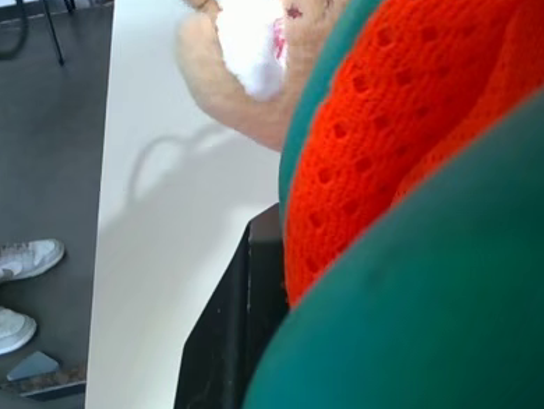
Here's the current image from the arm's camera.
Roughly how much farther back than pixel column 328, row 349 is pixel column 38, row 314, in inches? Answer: 38.2
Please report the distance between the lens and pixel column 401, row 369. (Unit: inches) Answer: 2.4
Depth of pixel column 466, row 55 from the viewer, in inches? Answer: 2.4
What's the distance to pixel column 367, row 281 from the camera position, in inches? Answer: 2.5
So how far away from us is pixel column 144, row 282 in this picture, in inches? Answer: 13.3
